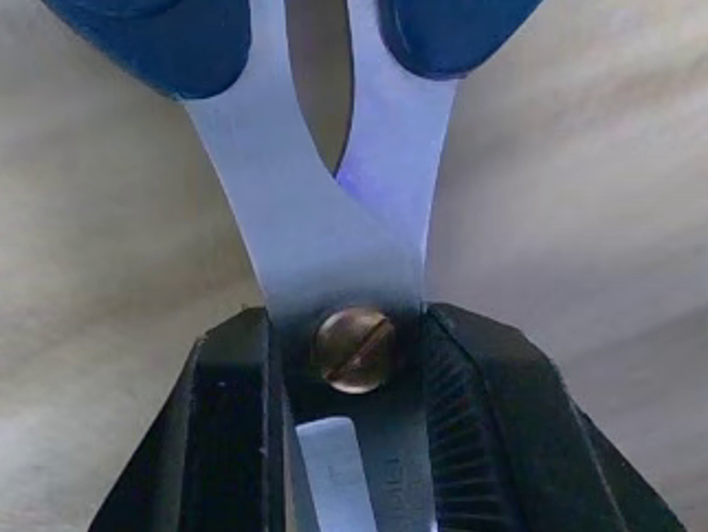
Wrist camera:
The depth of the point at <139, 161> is 10.7 cm.
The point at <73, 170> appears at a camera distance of 10.7 cm.
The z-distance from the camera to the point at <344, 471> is 10.0 cm.
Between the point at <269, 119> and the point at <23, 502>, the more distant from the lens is the point at <23, 502>.
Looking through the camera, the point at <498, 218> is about 11.8 cm away.
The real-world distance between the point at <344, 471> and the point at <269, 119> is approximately 4.1 cm.
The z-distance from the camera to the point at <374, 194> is 9.4 cm.
